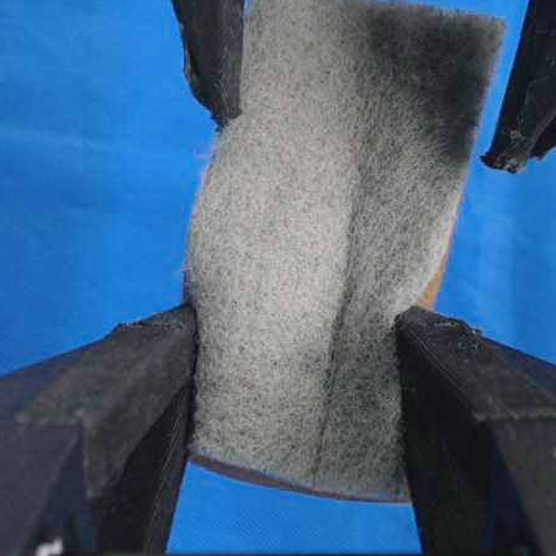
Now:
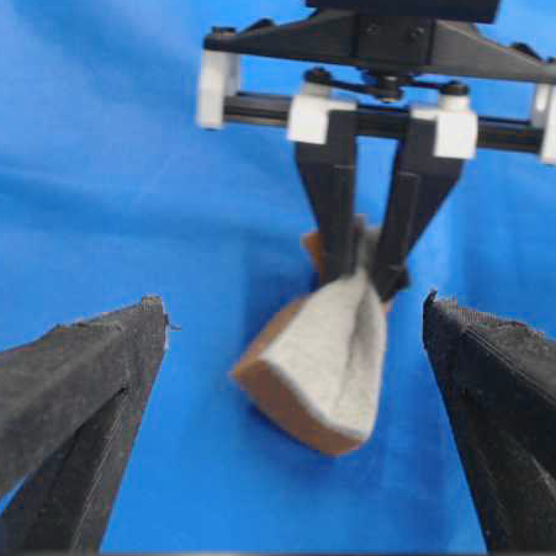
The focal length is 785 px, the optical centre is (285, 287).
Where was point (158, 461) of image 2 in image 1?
hidden
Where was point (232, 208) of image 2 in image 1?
hidden
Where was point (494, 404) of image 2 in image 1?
on the gripper
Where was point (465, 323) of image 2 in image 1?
on the gripper
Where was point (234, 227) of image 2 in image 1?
hidden
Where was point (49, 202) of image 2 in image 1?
[14, 168]
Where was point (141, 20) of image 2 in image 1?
out of view
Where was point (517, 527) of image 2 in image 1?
on the gripper
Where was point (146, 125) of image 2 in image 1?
[140, 56]
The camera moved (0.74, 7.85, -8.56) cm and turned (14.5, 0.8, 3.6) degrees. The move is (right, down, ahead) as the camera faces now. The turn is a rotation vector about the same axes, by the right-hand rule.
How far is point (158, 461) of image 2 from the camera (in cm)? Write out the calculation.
Same point in image 1: hidden, so can't triangulate
Estimated depth ~ 31.8 cm
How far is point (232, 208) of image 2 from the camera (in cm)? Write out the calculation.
Same point in image 1: hidden, so can't triangulate
Estimated depth ~ 38.9 cm
